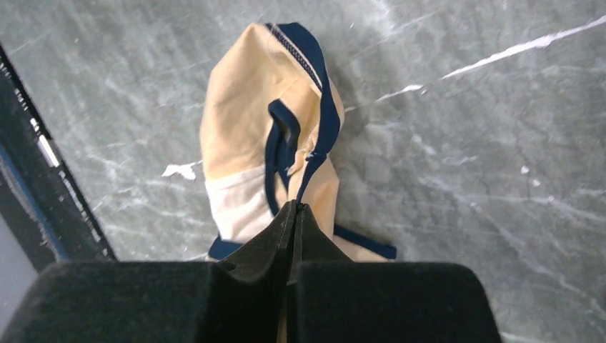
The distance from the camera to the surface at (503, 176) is 19cm.
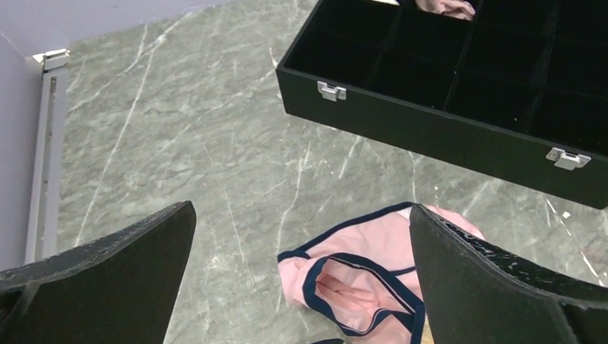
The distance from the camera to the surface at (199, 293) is 37cm.
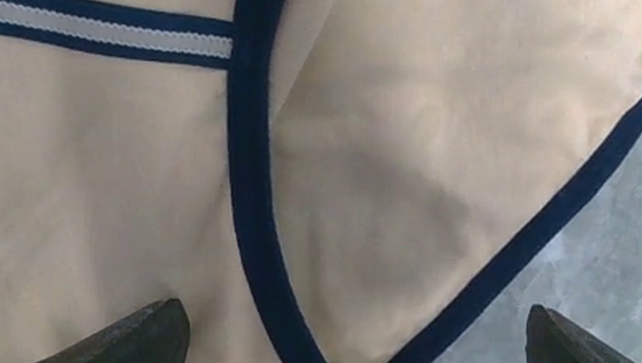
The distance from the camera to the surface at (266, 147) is 14cm.
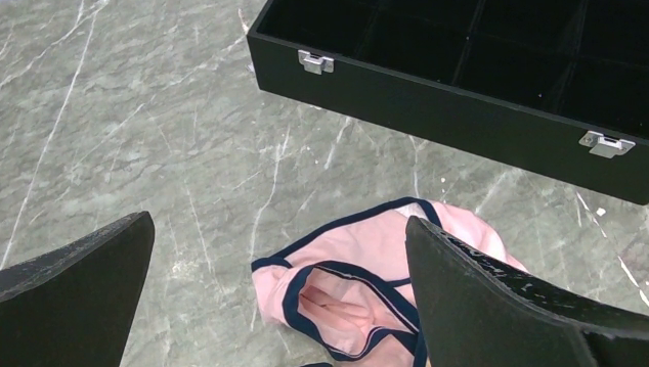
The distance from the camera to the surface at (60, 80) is 45cm.
